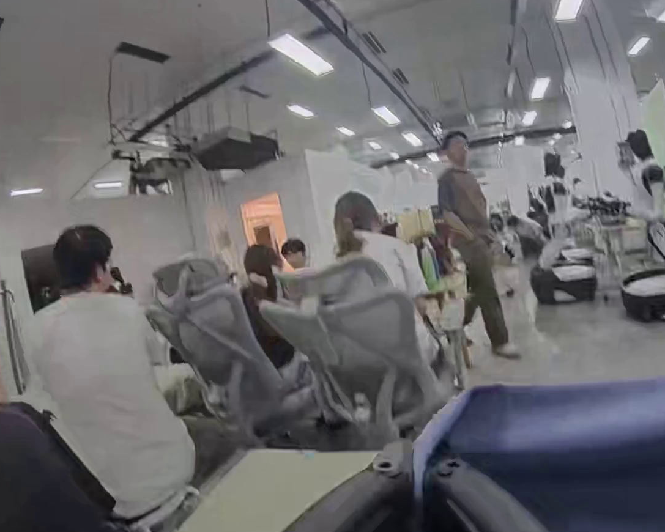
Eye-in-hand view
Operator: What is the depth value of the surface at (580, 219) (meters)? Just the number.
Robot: 2.743
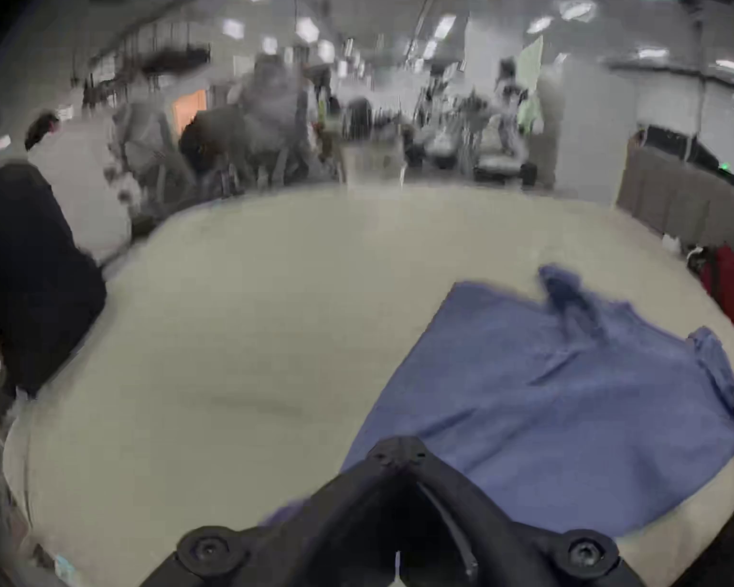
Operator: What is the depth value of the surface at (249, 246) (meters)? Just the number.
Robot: 0.583
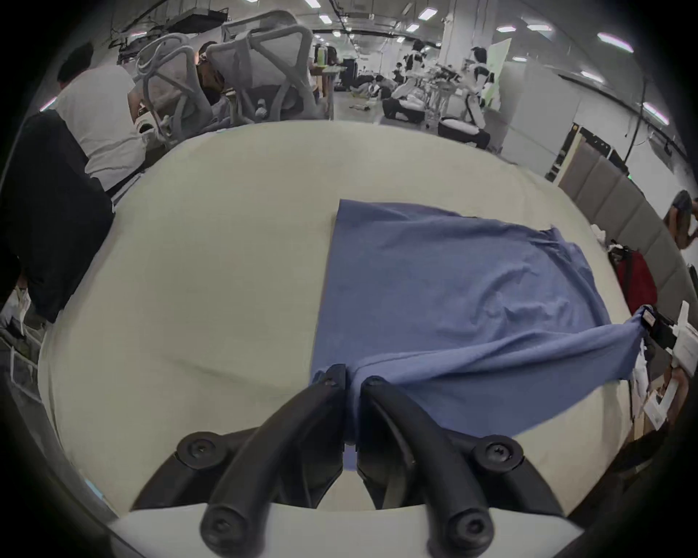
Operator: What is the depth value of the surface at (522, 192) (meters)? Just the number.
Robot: 0.465
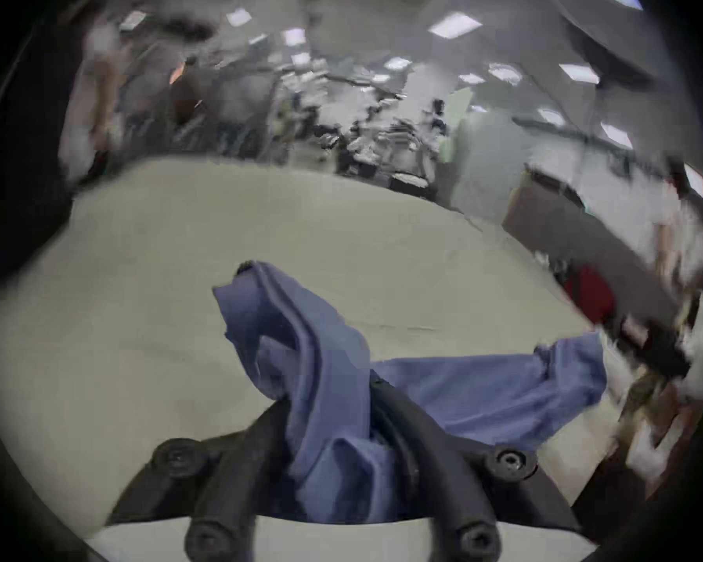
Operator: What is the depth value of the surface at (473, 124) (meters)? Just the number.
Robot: 2.377
